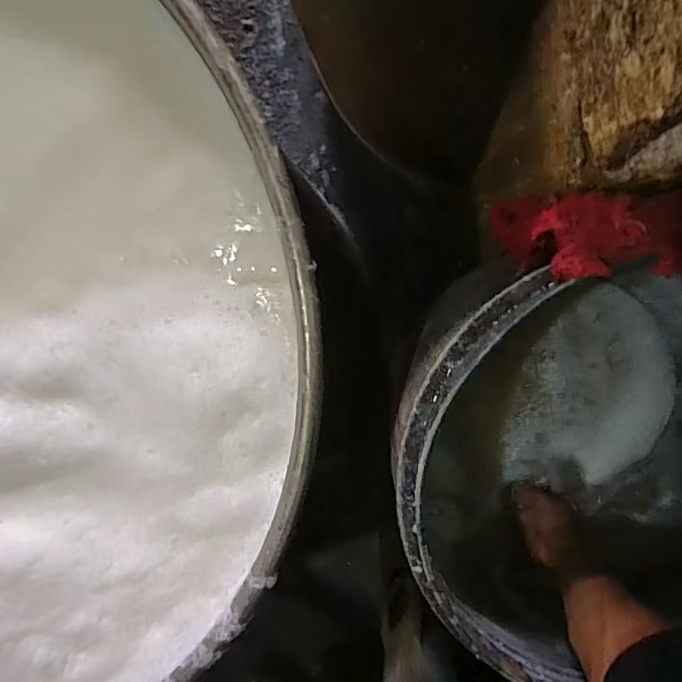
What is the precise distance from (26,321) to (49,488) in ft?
0.462

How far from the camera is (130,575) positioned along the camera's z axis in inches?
17.95

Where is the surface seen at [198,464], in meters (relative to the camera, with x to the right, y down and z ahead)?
(-0.117, 0.107, 0.446)

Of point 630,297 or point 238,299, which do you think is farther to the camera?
point 630,297

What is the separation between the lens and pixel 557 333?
63.3cm

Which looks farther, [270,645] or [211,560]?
[270,645]

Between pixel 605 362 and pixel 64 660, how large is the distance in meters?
0.658

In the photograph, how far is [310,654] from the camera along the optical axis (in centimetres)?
113.3

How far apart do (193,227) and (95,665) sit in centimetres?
39.0

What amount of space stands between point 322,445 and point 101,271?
0.867m

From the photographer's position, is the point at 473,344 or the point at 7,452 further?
the point at 7,452

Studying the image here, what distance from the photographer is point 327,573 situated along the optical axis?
1191 mm

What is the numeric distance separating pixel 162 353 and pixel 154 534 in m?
0.158

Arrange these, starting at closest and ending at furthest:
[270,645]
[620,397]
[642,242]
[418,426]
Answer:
1. [642,242]
2. [418,426]
3. [620,397]
4. [270,645]

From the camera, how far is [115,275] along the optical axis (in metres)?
0.453

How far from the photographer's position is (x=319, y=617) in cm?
116.2

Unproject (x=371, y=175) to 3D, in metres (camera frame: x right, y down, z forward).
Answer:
(0.078, -0.358, 1.156)

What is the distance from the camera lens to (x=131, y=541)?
0.457 metres

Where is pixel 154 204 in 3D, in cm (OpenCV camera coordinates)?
(-14.6, -10.8, 45.1)

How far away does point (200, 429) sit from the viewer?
441 mm

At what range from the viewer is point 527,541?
64.4cm

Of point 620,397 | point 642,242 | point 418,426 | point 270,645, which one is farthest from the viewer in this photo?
point 270,645

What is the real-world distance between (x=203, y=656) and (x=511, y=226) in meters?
0.459
